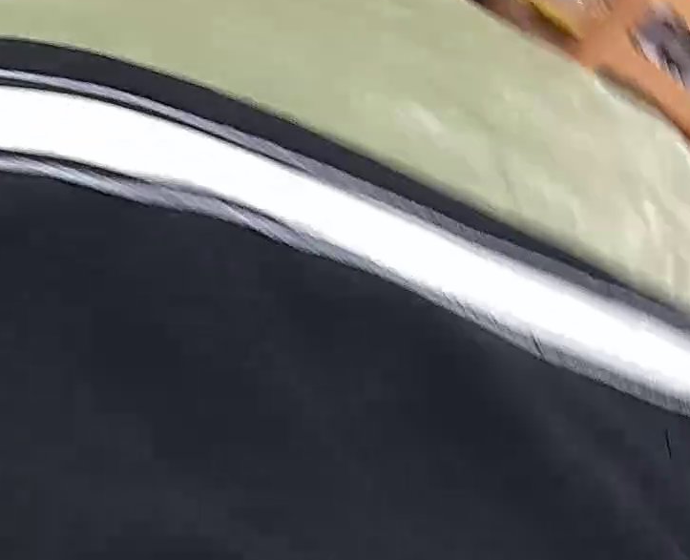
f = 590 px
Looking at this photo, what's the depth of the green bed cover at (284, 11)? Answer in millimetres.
around 479mm

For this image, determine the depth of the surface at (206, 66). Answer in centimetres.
around 35.5cm

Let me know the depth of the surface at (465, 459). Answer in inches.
around 7.0in

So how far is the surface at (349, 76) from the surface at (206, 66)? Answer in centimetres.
around 11.8cm

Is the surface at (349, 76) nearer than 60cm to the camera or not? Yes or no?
yes

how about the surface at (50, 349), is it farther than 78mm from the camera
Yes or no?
yes

